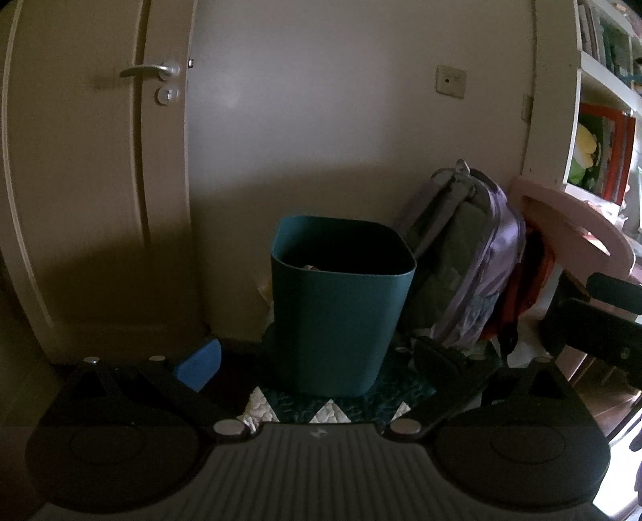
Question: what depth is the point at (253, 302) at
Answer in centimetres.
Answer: It's roughly 99.4 cm from the lens.

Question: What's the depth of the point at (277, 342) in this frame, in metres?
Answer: Looks like 0.502 m.

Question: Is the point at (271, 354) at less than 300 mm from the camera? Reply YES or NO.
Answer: NO.

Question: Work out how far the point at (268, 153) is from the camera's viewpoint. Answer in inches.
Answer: Roughly 29.9 in from the viewpoint.

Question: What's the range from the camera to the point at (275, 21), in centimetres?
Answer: Around 58.0 cm.

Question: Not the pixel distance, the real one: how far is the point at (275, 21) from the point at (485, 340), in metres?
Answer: About 1.014 m.

